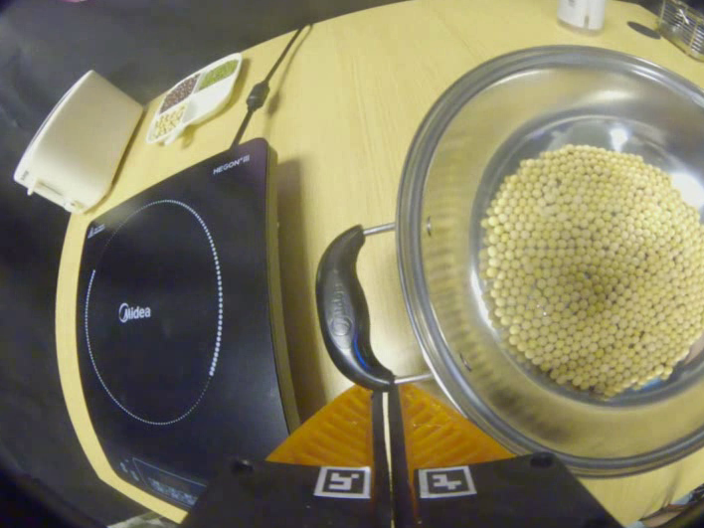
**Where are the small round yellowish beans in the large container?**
They are lying in the bottom of the pot, to the right of the cooktop.

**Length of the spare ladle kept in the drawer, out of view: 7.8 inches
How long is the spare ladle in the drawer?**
7.8 inches

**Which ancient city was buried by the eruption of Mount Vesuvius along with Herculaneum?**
Pompeii was buried along with Herculaneum in AD 79.

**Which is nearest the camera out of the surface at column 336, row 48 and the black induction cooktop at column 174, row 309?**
The black induction cooktop at column 174, row 309, by the look of it.

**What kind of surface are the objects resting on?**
A light wood-look tabletop

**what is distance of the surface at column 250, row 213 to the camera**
Approximately 19.9 cm.

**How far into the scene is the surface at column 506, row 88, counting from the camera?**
Looks like 15.4 cm.

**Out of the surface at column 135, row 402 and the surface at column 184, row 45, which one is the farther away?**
The surface at column 184, row 45 is farther.

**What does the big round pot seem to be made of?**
Shiny metal, likely stainless steel

